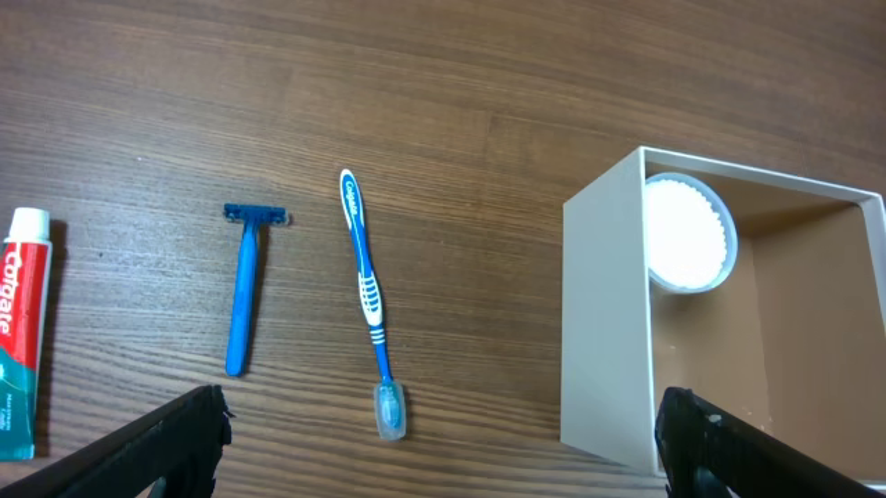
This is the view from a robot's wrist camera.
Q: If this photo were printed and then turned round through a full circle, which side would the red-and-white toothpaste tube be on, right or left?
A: left
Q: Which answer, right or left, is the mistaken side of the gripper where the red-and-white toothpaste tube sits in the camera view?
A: right
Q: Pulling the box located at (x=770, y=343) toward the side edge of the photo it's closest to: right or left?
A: right
